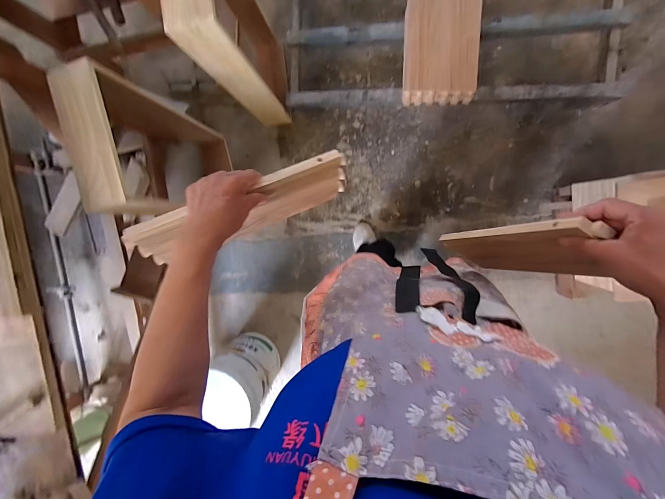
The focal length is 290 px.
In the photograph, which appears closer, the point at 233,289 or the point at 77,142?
the point at 77,142

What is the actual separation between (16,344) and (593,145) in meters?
1.81

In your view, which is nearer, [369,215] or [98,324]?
[369,215]

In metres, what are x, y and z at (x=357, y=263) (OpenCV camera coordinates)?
(0.061, 0.035, 0.719)

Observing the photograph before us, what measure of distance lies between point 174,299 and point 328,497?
0.26 metres

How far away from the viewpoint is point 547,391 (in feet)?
0.60

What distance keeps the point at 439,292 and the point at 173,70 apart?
1434 millimetres

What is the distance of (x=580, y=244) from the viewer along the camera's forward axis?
336mm

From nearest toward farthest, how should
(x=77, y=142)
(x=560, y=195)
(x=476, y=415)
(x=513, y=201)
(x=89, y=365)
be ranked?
(x=476, y=415) < (x=77, y=142) < (x=560, y=195) < (x=513, y=201) < (x=89, y=365)

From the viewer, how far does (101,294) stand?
140.1 centimetres

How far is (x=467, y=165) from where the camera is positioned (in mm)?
1183

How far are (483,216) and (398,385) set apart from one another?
1.17 metres

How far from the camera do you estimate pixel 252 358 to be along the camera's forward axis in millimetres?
1139

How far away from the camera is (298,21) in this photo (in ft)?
3.74

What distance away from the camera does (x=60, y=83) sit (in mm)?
677

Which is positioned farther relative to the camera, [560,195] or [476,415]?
[560,195]

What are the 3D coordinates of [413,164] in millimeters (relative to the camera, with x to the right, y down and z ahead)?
(335, -349, 1206)

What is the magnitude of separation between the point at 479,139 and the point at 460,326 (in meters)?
1.14

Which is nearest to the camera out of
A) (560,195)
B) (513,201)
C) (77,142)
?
(77,142)

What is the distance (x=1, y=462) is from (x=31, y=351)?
0.30 m

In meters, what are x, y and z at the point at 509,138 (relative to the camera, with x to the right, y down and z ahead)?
(0.694, -0.434, 1.147)

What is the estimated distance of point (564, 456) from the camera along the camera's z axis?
15.9 cm

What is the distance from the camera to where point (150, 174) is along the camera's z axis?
1.18 metres
